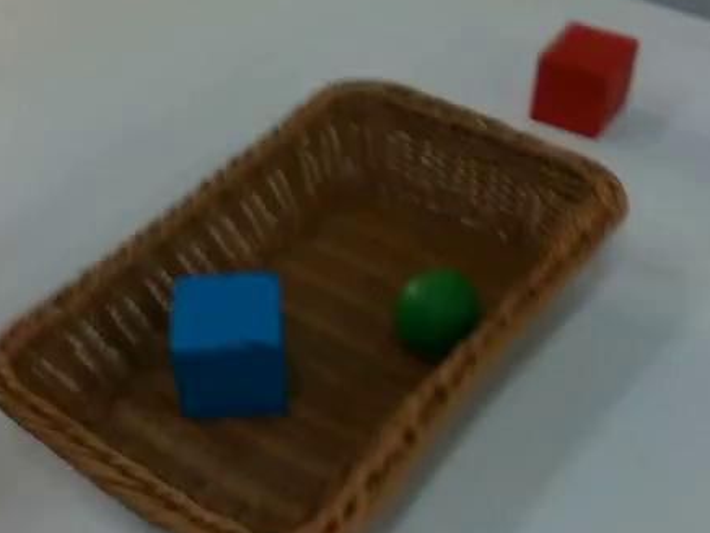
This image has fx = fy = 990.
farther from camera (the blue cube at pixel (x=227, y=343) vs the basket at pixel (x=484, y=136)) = The basket
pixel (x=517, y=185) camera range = 56 cm
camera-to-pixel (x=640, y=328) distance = 54 cm
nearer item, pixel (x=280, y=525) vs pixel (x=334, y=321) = Pixel (x=280, y=525)
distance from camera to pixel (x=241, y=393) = 46 cm
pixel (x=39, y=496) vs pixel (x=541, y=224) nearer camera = Pixel (x=39, y=496)
